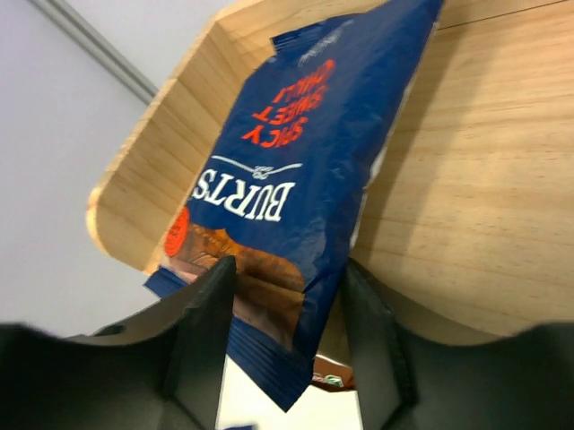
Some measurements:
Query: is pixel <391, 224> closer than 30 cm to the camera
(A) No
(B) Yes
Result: B
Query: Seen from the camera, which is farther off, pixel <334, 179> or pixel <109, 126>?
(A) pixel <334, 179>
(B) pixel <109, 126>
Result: B
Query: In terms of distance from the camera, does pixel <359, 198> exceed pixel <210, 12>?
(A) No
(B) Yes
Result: A
